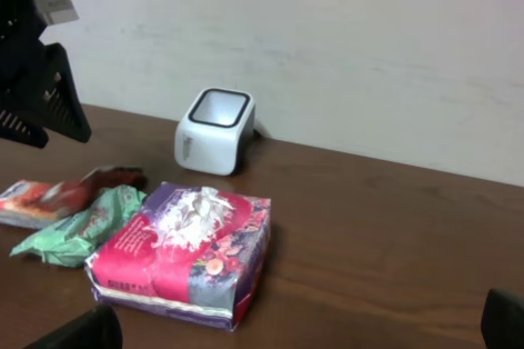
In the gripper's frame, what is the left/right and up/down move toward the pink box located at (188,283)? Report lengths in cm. Move the gripper 7.6 centimeters left and 9.2 centimeters down.
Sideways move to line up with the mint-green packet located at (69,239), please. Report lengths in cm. 19.2 centimeters left, approximately.
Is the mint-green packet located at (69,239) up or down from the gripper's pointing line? It's down.
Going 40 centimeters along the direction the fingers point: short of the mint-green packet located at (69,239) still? no
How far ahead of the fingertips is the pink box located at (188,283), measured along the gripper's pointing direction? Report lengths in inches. Roughly 5.4 inches.
